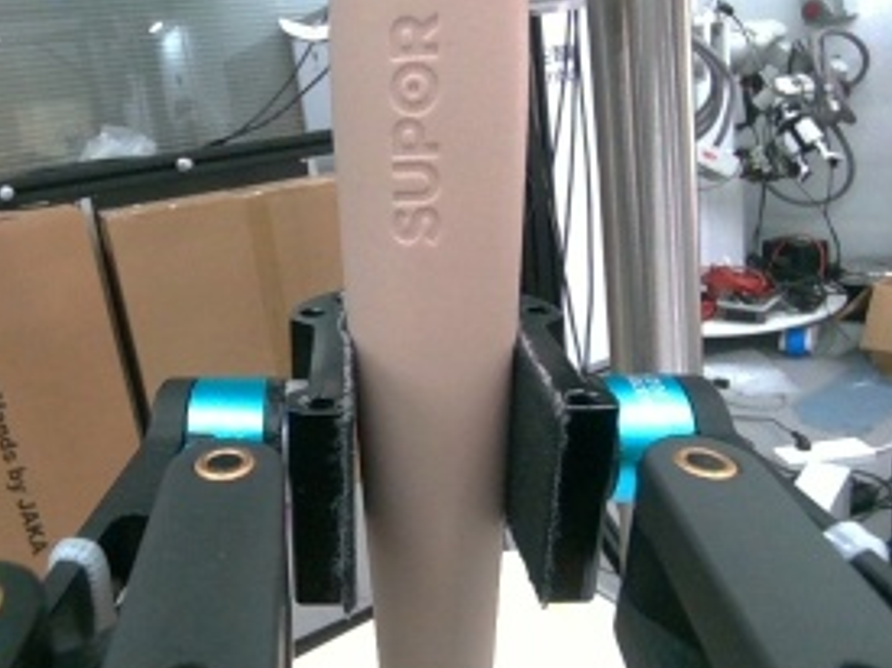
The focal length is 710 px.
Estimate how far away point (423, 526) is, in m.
0.10
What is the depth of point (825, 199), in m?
2.85
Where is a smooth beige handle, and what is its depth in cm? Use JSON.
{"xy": [429, 4], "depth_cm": 7.6}
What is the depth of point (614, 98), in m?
0.14
